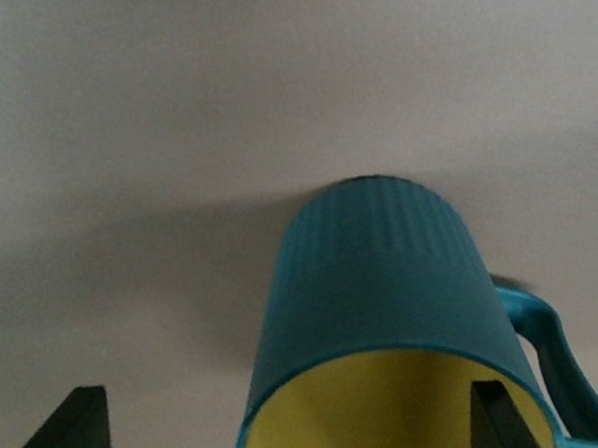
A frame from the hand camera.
Measuring the gap starting at the handle and ending at the gripper, which direction would the ruler point, from the camera's view, right or left?
Answer:
left
If a divider were set up midway between the handle and the dark teal cup, which compartment would the handle end up in, from the camera's view: right or left?
Answer:
right
If the items were numbered upward starting from the bottom of the picture, which of the dark teal cup or the handle gets the smaller number?
Answer:
the handle
